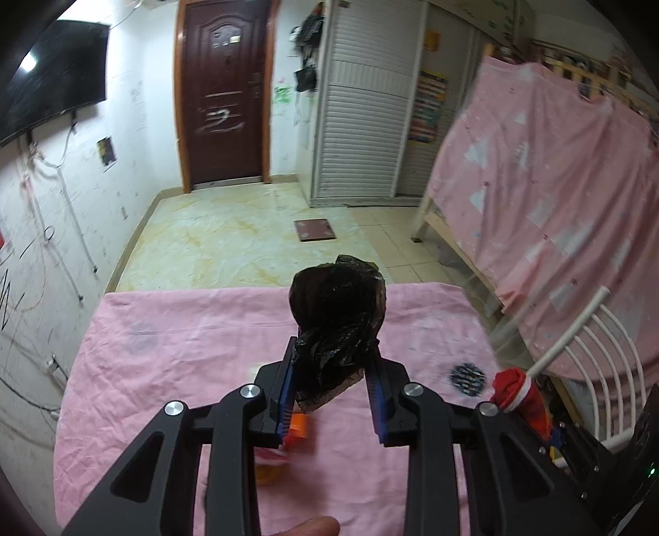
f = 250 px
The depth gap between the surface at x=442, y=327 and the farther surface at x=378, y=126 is 136.5 centimetres.
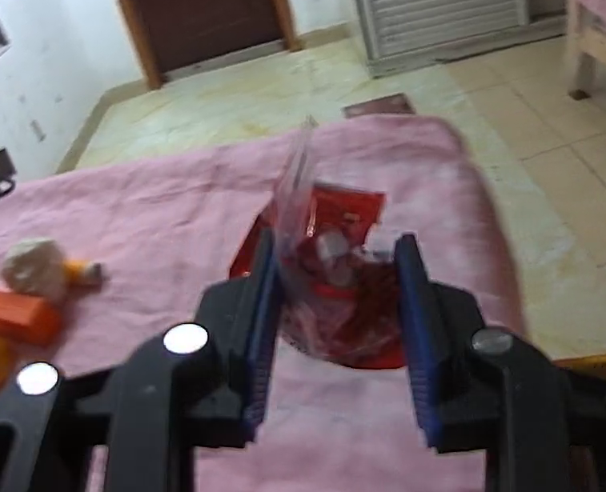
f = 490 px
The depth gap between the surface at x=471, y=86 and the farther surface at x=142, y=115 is 58.4 centimetres.
